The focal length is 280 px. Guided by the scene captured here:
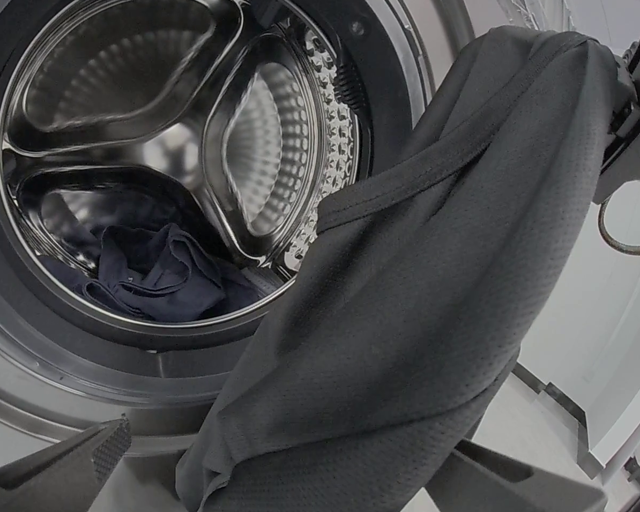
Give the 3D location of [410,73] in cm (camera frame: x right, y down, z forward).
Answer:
(6.5, -12.1, 17.1)

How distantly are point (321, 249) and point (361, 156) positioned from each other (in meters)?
0.171

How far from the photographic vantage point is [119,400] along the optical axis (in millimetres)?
149

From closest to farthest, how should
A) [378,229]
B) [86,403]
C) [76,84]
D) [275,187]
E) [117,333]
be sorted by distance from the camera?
[378,229] < [86,403] < [117,333] < [76,84] < [275,187]

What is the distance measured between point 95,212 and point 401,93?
0.430 meters

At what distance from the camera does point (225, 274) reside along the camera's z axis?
0.387 m

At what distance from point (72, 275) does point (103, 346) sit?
0.485 feet

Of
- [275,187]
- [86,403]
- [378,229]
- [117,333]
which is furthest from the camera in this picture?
[275,187]

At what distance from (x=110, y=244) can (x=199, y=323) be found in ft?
0.668

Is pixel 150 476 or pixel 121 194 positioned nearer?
pixel 150 476

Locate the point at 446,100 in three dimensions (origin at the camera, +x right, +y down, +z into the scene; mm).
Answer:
(61, -71, 119)

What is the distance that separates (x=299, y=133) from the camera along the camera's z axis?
1.548ft

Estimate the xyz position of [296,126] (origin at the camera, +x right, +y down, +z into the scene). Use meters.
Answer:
(-0.035, -0.225, 0.464)

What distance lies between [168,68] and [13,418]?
43.7 cm

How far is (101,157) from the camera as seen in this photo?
29.8cm

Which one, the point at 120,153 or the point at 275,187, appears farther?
the point at 275,187

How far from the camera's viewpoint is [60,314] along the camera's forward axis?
0.481ft

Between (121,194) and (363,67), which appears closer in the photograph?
(363,67)

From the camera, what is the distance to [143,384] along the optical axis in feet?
0.520

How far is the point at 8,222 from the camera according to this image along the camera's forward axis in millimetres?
118

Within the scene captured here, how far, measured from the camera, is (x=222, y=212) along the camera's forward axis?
17.05 inches

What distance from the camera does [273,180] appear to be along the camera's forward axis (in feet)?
1.602

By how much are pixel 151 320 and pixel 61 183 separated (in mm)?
265
